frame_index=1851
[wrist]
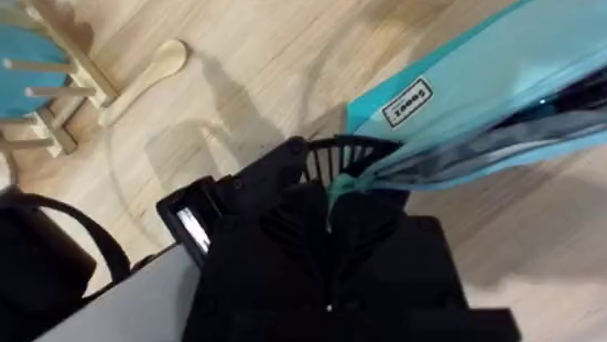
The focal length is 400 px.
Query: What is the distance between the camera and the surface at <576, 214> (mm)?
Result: About 270 millimetres.
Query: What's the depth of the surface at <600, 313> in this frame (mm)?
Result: About 276 millimetres.
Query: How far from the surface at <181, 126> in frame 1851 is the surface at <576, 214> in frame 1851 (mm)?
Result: About 313 millimetres.
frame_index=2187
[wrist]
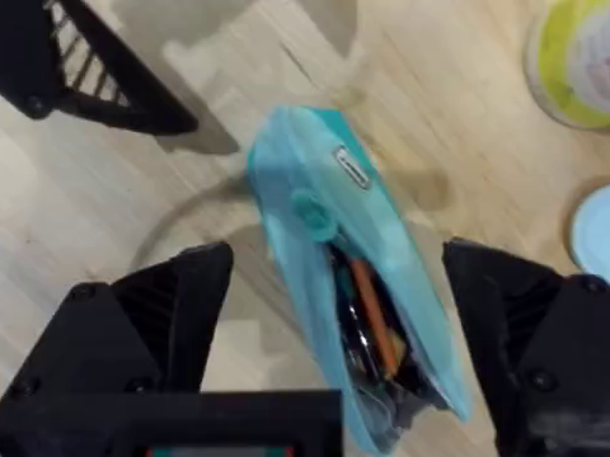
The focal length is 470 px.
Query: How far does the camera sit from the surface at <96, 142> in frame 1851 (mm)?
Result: About 382 millimetres.
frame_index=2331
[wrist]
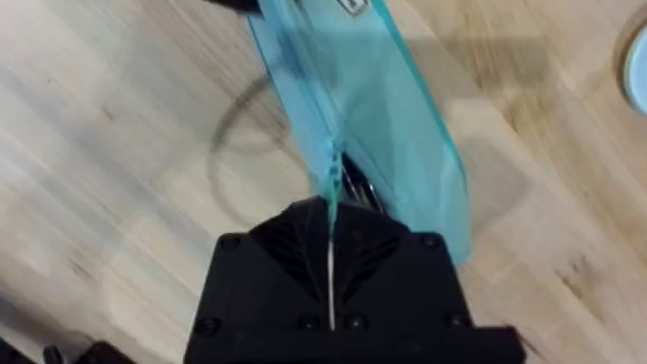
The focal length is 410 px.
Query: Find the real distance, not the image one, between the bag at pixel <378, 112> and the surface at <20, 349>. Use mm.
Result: About 394 millimetres.
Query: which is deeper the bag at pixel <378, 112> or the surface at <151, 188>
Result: The surface at <151, 188>.
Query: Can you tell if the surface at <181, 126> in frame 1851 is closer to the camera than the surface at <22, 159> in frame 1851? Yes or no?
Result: Yes.
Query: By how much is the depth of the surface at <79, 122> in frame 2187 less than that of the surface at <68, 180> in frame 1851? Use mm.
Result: 75 millimetres.
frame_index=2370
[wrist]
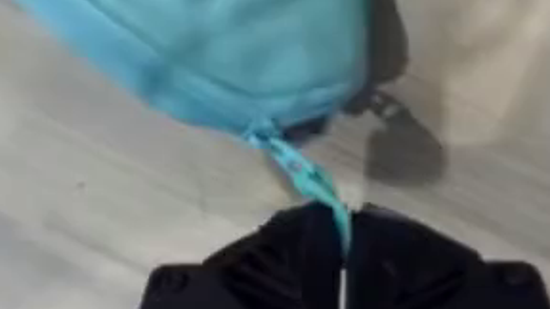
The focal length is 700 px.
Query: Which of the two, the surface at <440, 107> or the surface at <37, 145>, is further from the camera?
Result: The surface at <37, 145>.
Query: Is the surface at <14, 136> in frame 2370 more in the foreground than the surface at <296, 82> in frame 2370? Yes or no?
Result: No.
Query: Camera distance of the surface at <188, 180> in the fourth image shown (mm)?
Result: About 303 millimetres.
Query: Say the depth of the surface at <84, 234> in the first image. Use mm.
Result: About 404 millimetres.
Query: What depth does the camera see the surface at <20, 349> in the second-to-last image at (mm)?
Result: About 376 millimetres.
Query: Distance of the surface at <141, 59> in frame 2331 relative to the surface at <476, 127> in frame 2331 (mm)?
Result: About 245 millimetres.
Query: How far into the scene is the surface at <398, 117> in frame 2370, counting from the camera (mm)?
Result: About 271 millimetres.
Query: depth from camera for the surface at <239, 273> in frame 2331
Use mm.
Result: About 151 millimetres.
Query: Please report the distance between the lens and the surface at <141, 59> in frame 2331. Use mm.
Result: About 288 millimetres.
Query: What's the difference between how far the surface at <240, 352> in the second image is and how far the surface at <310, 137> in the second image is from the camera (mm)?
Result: About 68 millimetres.
